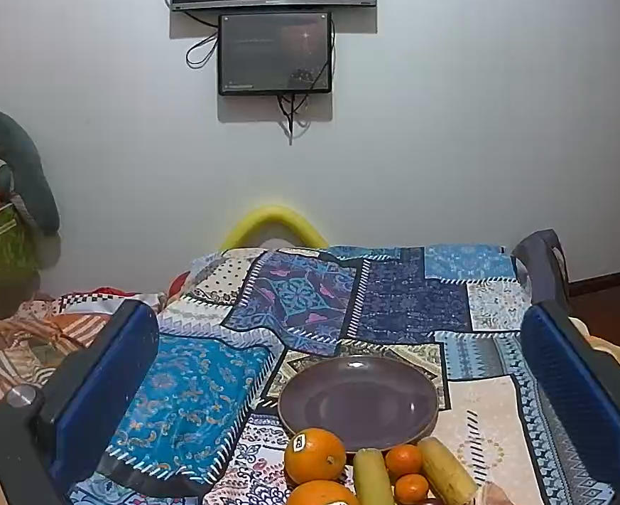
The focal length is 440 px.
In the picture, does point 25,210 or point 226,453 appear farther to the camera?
point 25,210

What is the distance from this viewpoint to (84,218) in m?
1.575

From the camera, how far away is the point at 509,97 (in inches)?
60.38

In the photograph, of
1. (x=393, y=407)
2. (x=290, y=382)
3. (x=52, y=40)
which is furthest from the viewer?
(x=52, y=40)

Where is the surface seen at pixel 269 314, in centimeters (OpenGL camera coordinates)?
(-6.5, -10.1, -69.9)

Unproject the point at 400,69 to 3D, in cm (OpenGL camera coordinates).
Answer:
(33.2, 66.5, -147.5)

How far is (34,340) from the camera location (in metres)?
0.848

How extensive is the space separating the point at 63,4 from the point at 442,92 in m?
1.531

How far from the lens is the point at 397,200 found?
64.89 inches

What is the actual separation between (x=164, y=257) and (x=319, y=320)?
108.5 centimetres

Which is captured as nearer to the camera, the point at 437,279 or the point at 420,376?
the point at 420,376

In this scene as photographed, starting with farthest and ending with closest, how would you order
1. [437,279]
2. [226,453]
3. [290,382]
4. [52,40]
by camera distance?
[52,40]
[437,279]
[290,382]
[226,453]

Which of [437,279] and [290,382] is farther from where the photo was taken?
[437,279]

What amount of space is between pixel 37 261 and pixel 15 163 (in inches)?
18.08

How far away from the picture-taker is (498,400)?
0.512m

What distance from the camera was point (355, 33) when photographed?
1.420 meters

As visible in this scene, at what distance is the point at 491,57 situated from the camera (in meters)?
1.475

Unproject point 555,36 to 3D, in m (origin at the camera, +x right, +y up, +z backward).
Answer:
(1.033, 0.871, -1.454)

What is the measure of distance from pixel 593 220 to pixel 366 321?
1.623m

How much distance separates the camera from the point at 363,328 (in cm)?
73.7

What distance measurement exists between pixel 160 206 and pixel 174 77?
482 millimetres

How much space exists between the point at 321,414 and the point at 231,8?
1337mm

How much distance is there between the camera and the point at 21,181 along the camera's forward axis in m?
1.372
